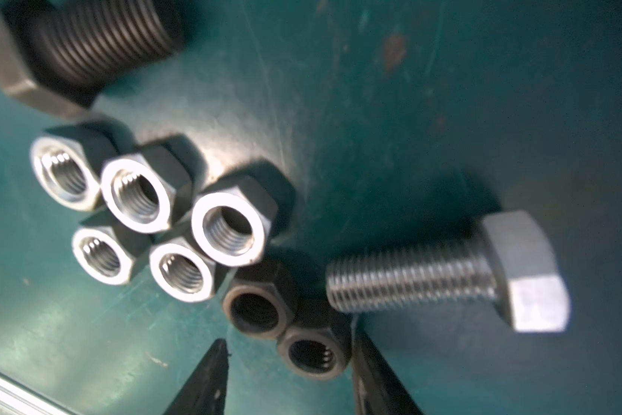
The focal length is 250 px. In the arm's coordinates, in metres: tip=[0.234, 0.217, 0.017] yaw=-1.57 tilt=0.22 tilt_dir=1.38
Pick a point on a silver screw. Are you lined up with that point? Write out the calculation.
Silver screw: at (418, 278)
Going straight down, the gripper lands at: (290, 363)
Error right in the picture ≈ 0.032 m
Error up in the picture ≈ 0.047 m
Picture right, in the arm's axes = (cos(yaw), sin(yaw)) = (cos(-1.57), sin(-1.57)) = (0.001, -1.000)
Picture up, in the arm's axes = (-sin(yaw), cos(yaw)) = (1.000, 0.001)
Move = error right · picture right + error up · picture up = 0.032 · (0.001, -1.000) + 0.047 · (1.000, 0.001) = (0.047, -0.032) m
Goal = tip + move = (0.234, 0.217) + (0.047, -0.032) = (0.281, 0.185) m
Distance to move = √(0.047² + (-0.032)²) = 0.057 m
Lined up (within 0.02 m)? 0.057 ≥ 0.02, so no
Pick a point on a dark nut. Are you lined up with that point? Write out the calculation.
Dark nut: at (314, 354)
Going straight down, the gripper lands at: (290, 363)
Error right in the picture ≈ 0.009 m
Error up in the picture ≈ 0.007 m
Picture right, in the arm's axes = (cos(yaw), sin(yaw)) = (cos(-1.57), sin(-1.57)) = (0.001, -1.000)
Picture up, in the arm's axes = (-sin(yaw), cos(yaw)) = (1.000, 0.001)
Move = error right · picture right + error up · picture up = 0.009 · (0.001, -1.000) + 0.007 · (1.000, 0.001) = (0.007, -0.009) m
Goal = tip + move = (0.234, 0.217) + (0.007, -0.009) = (0.241, 0.208) m
Distance to move = √(0.007² + (-0.009)²) = 0.011 m
Lined up (within 0.02 m)? 0.011 < 0.02, so yes
